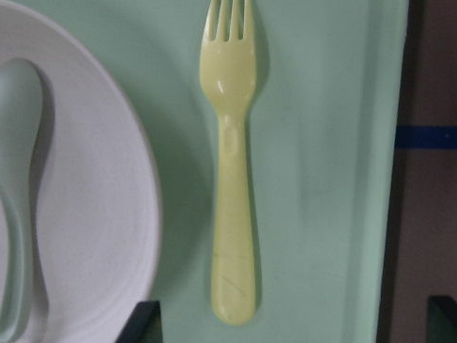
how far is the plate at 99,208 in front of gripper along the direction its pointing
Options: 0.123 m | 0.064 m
0.064 m
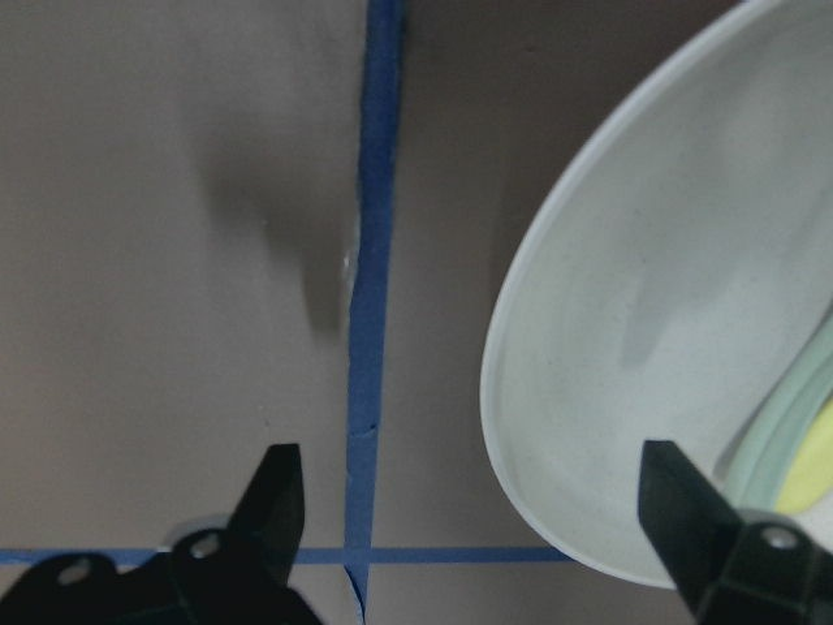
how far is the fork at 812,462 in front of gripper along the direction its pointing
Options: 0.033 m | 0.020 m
0.033 m
